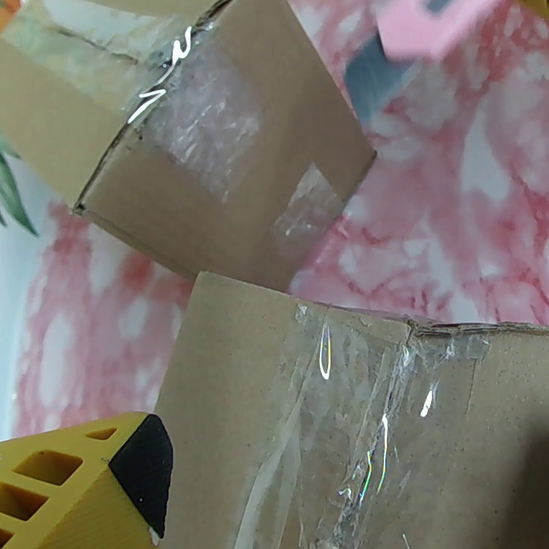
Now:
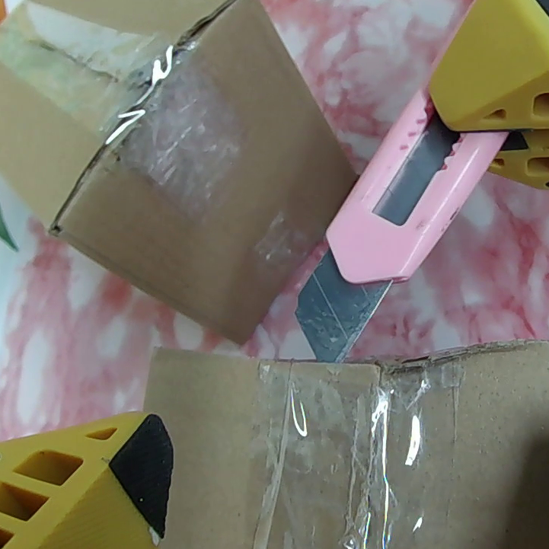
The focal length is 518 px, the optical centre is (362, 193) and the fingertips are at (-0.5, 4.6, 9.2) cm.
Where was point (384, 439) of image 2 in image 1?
[399, 398]
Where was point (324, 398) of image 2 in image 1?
[352, 347]
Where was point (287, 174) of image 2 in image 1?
[306, 150]
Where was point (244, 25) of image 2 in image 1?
[261, 5]
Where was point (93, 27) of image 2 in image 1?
[110, 11]
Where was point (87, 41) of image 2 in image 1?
[106, 25]
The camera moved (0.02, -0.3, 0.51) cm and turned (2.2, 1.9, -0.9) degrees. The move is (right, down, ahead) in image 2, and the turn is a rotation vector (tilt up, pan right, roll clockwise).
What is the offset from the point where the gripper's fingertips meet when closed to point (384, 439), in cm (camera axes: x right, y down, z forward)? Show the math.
In image 1: (399, 398)
Lens distortion: too large to triangulate
Depth by eye ≈ 10.8 cm
Right of the camera ≈ 0.5 cm
Down from the camera ≈ 5.6 cm
From the fingertips = (right, down, depth) - fingertips = (0.5, 5.6, 10.8) - (-0.5, 4.6, 9.2) = (1.0, 1.0, 1.6) cm
Would closing now pinch that exact spot? maybe
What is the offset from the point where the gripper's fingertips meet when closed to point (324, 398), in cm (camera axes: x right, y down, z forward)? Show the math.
In image 1: (352, 347)
Lens distortion: too large to triangulate
Depth by eye ≈ 11.6 cm
Right of the camera ≈ -0.9 cm
Down from the camera ≈ 4.9 cm
From the fingertips = (right, down, depth) - fingertips = (-0.9, 4.9, 11.6) - (-0.5, 4.6, 9.2) = (-0.4, 0.3, 2.4) cm
Would closing now pinch that exact spot? no
